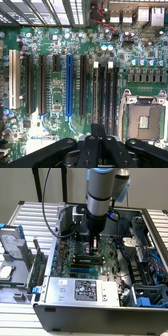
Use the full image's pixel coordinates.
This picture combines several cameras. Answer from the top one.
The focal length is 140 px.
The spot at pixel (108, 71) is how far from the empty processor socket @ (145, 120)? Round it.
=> 4 inches.
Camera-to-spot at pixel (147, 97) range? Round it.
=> 8 inches.
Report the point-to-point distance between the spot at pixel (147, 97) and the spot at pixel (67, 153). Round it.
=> 6 inches.
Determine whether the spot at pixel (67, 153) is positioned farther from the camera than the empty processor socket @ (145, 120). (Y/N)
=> N.
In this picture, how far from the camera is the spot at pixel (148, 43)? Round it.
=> 8 inches.
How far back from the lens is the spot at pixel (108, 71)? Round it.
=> 8 inches.
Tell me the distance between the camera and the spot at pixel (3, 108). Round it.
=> 8 inches.
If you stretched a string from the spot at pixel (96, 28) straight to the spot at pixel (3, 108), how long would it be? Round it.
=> 7 inches.
